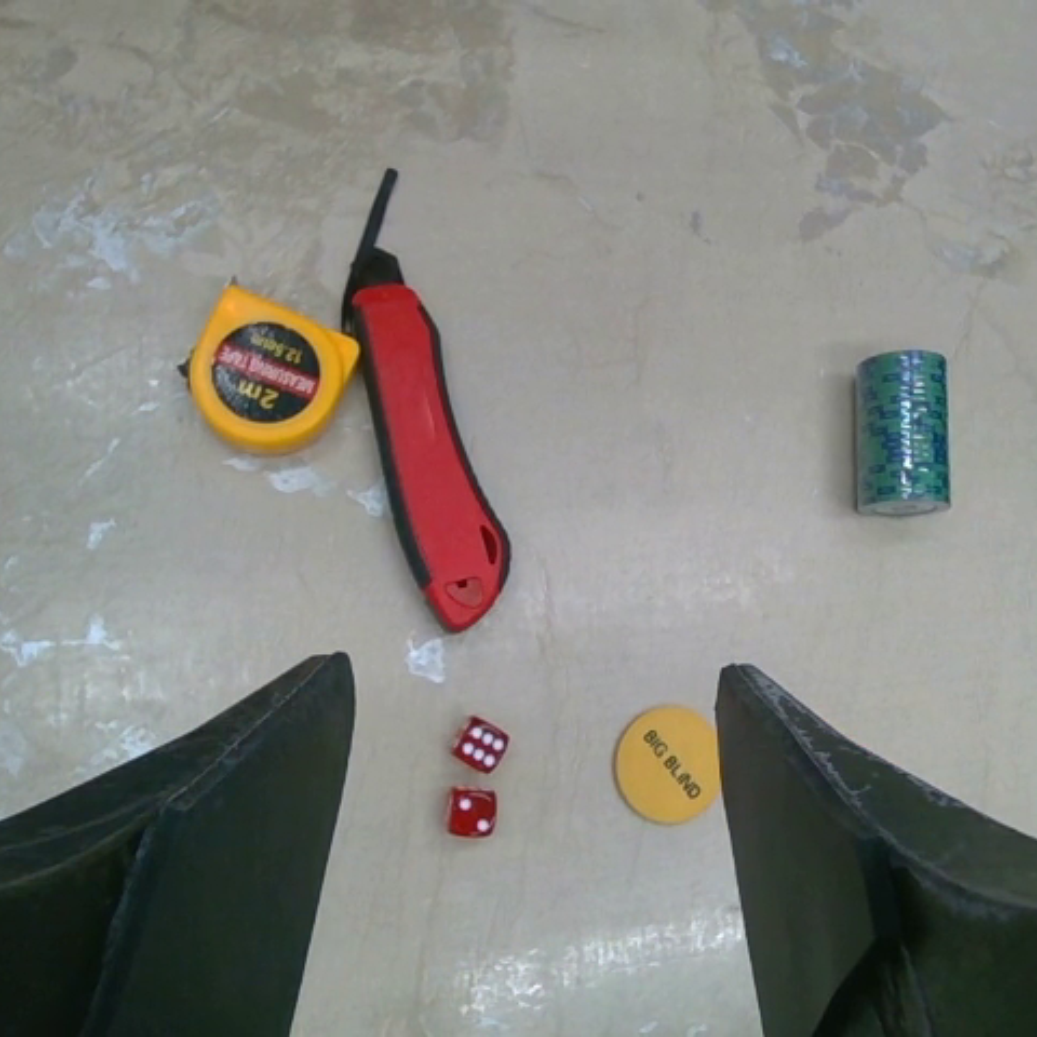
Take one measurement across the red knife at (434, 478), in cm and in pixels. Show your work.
True span ≈ 16.7 cm
Endpoints: (362, 241), (478, 621)
Span in the image = √((478 - 362)² + (621 - 241)²) = 397 px
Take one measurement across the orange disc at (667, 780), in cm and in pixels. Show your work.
True span ≈ 4.9 cm
Endpoints: (667, 705), (667, 824)
Span in the image = 824 - 705 = 119 px
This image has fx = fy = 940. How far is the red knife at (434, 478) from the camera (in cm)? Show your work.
Distance from the camera = focal length · true span / span in the image = 940 · 16.7 / 397 = 39.5 cm
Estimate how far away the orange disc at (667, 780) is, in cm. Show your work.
Distance from the camera = focal length · true span / span in the image = 940 · 4.9 / 119 = 38.7 cm
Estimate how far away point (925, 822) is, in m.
0.083
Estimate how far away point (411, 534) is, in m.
0.363
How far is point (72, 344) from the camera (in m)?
0.360
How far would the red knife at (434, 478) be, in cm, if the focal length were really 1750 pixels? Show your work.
Distance from the camera = focal length · true span / span in the image = 1750 · 16.7 / 397 = 73.6 cm
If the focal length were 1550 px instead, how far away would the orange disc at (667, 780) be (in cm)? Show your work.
Distance from the camera = focal length · true span / span in the image = 1550 · 4.9 / 119 = 63.8 cm
